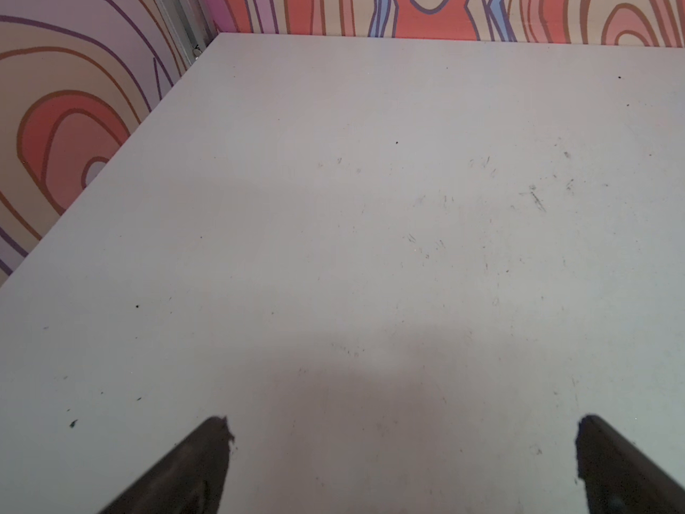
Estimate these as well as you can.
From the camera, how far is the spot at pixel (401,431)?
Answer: Somewhere near 6.1 inches.
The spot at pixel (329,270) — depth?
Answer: I'd estimate 8.1 inches.
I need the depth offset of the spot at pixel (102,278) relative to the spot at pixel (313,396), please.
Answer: The spot at pixel (102,278) is farther by 2.4 inches.
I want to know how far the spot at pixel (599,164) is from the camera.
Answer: I'd say 8.6 inches.
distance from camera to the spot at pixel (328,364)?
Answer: 6.9 inches or so.
